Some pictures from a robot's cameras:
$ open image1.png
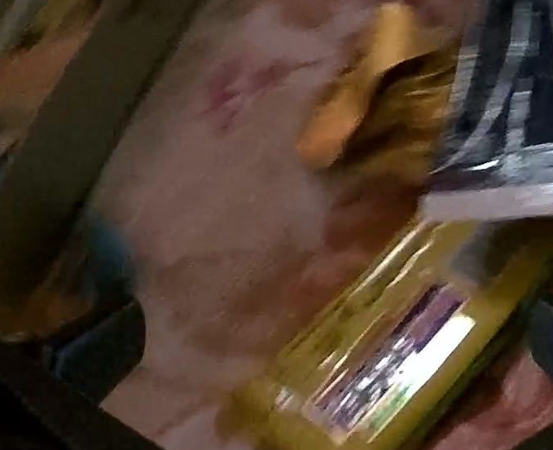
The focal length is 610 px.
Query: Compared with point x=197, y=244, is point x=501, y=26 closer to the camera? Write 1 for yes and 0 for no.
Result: 1
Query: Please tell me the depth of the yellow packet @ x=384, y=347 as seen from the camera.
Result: approx. 174 mm
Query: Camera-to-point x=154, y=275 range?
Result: approx. 212 mm
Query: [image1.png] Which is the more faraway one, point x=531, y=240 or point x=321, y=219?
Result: point x=321, y=219
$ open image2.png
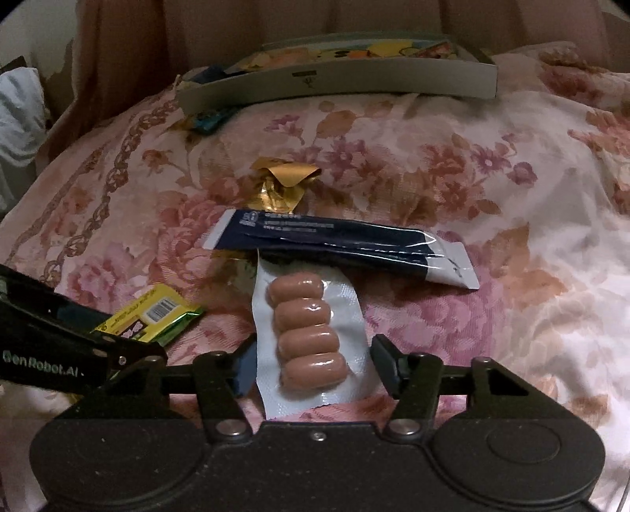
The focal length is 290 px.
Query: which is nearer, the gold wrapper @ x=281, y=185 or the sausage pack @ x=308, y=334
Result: the sausage pack
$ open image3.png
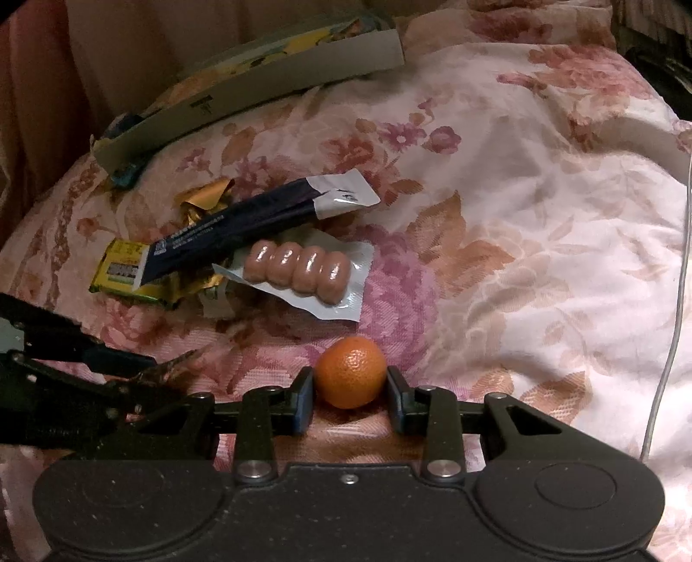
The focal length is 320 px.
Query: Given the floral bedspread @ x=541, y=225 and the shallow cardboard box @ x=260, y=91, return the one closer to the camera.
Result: the floral bedspread
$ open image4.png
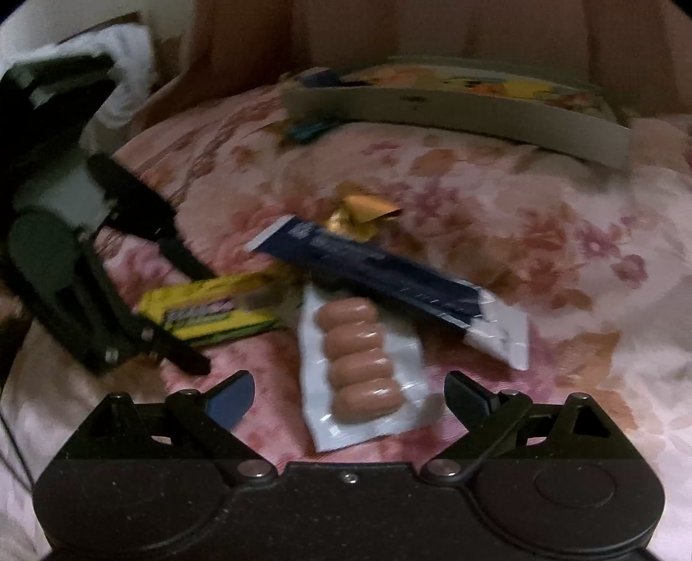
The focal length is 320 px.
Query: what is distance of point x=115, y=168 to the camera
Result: approx. 159 mm
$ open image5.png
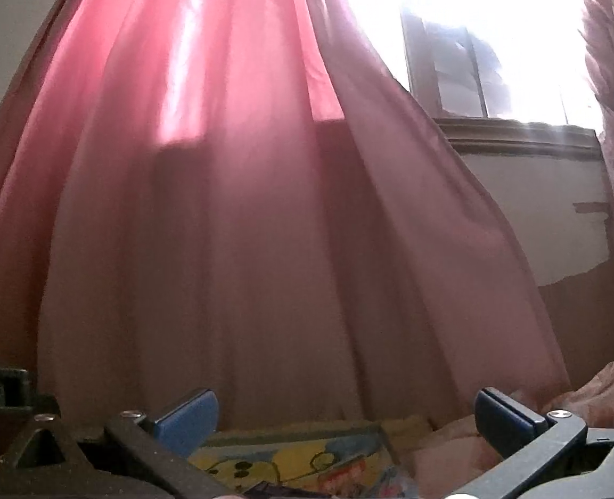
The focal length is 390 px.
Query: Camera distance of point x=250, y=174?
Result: approx. 616 mm
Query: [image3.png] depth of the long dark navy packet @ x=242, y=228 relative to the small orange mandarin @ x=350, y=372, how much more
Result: approx. 61 mm
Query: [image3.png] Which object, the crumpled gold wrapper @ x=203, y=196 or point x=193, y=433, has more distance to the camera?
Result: the crumpled gold wrapper @ x=203, y=196
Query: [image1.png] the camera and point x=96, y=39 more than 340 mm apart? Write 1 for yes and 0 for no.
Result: 0
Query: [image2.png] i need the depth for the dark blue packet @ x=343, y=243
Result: approx. 172 mm
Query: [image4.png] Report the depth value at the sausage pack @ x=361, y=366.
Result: approx. 146 mm
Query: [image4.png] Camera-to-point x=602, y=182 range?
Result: approx. 181 mm
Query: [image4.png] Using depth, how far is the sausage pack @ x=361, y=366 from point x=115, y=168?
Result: approx. 200 mm
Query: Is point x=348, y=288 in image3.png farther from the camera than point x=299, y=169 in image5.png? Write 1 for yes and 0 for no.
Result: 0
